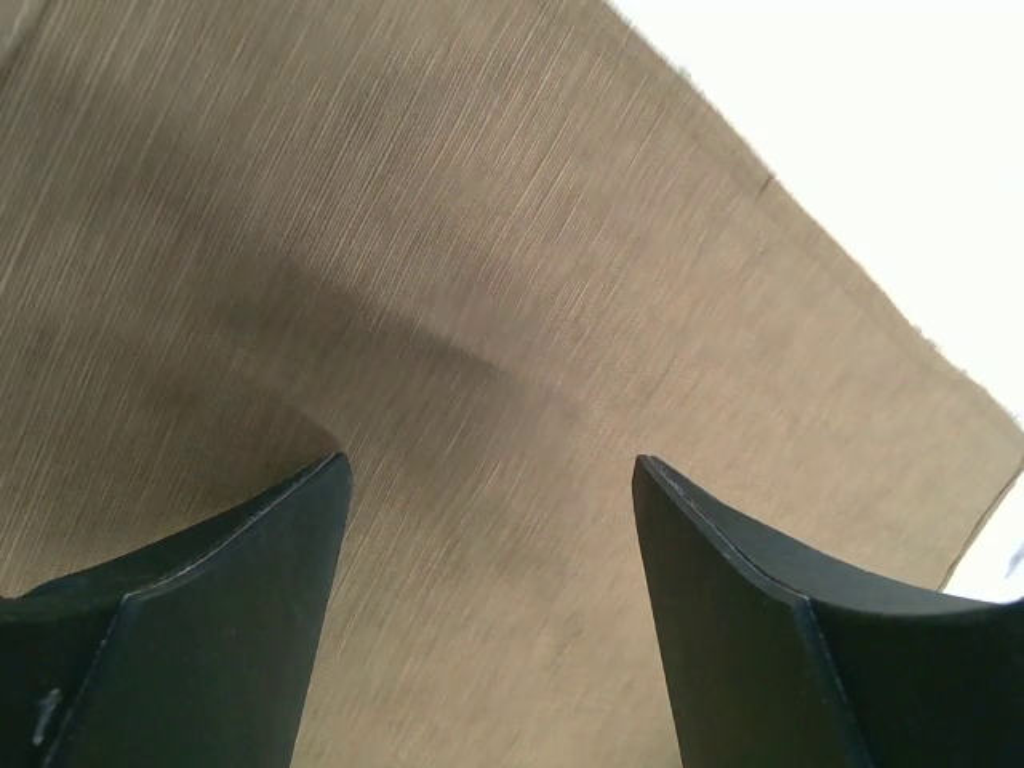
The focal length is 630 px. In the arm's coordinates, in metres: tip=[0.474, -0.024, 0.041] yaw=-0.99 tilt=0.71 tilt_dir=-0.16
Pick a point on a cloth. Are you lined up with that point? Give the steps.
Cloth: pixel (450, 240)
Going straight down, the gripper lands at: (453, 438)
Gap right in the picture ≈ 0.002 m
Gap up in the picture ≈ 0.052 m
Picture right, in the arm's axes = (cos(yaw), sin(yaw)) = (cos(-0.99), sin(-0.99)) = (0.549, -0.836)
Picture up, in the arm's axes = (-sin(yaw), cos(yaw)) = (0.836, 0.549)
Move = gap right · picture right + gap up · picture up = 0.002 · (0.549, -0.836) + 0.052 · (0.836, 0.549) = (0.045, 0.027) m
New position = tip + move = (0.474, -0.024) + (0.045, 0.027) = (0.519, 0.003) m
Distance to move = √(0.045² + 0.027²) = 0.052 m
Lined up (within 0.02 m)? 0.052 ≥ 0.02, so no
